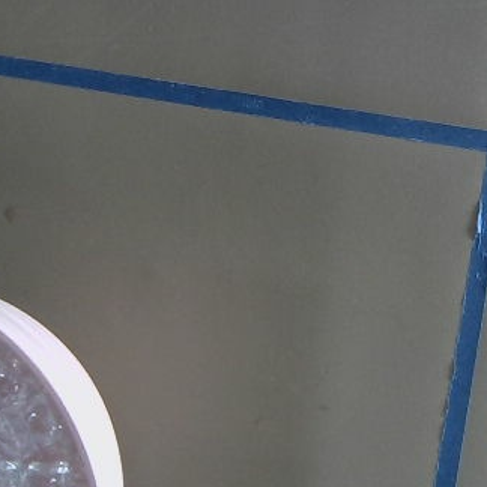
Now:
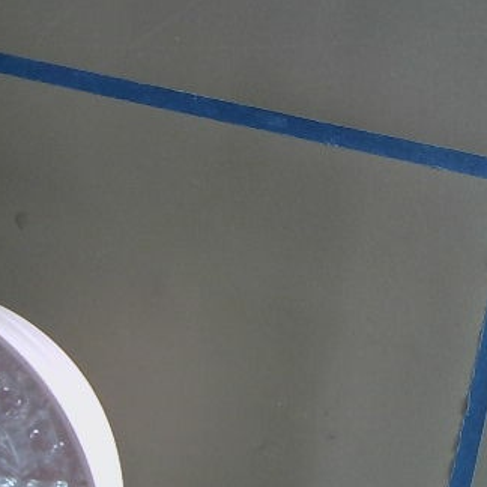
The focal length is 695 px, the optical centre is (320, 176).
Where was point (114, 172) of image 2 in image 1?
[98, 162]
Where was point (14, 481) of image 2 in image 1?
[16, 464]
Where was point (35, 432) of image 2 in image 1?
[33, 415]
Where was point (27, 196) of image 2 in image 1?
[15, 190]
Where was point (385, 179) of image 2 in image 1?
[362, 154]
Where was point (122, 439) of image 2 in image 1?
[121, 421]
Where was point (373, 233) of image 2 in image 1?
[353, 207]
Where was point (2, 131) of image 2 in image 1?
out of view
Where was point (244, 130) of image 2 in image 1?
[221, 114]
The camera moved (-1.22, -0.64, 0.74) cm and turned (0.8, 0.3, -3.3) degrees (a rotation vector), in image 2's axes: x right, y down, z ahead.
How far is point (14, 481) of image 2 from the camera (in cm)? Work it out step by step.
Match in image 1: (16, 464)
Lens distortion: small
With the camera's turn undone = (16, 464) rotated by (-0.8, -0.3, 3.3) degrees = (-7, 458)
Parallax in y = 458 - 481 = -23 px
Pixels from centre = 458 - 176 = 282 px
Depth = (focal length · move down - pixels from centre · move ahead) / parallax = (695 · (-0.64) - 282 · 0.74) / (-23) = (-444.8 - 208.68) / (-23) = -653.48 / (-23) = 28.4 cm
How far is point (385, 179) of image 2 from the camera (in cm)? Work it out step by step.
Match in image 1: (362, 154)
Lens distortion: small
With the camera's turn undone = (362, 154) rotated by (-0.8, -0.3, 3.3) degrees = (359, 166)
Parallax in x = 359 - 385 = -26 px
Pixels from centre = 359 - 320 = 39 px
Depth = (focal length · move right - pixels from centre · move ahead) / parallax = (695 · (-1.22) - 39 · 0.74) / (-26) = (-847.9 - 28.86) / (-26) = -876.76 / (-26) = 33.7 cm
